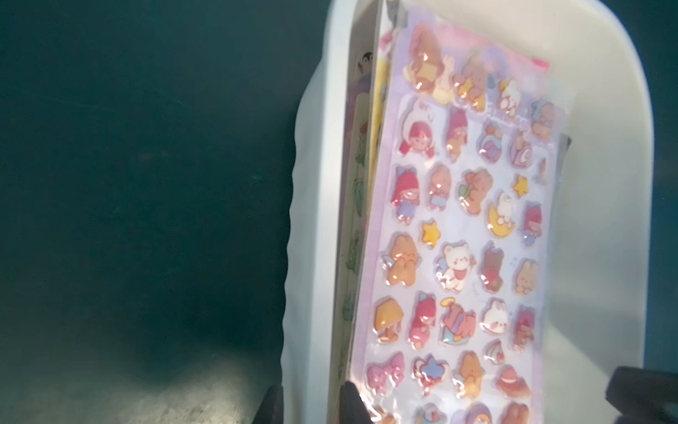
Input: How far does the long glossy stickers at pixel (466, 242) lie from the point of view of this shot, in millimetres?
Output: around 122 millimetres
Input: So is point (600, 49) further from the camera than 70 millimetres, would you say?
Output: yep
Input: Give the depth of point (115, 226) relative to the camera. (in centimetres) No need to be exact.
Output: around 10 centimetres
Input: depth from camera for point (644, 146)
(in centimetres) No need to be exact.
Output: around 14 centimetres
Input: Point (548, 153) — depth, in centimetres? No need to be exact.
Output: around 14 centimetres
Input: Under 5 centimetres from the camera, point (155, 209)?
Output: nope
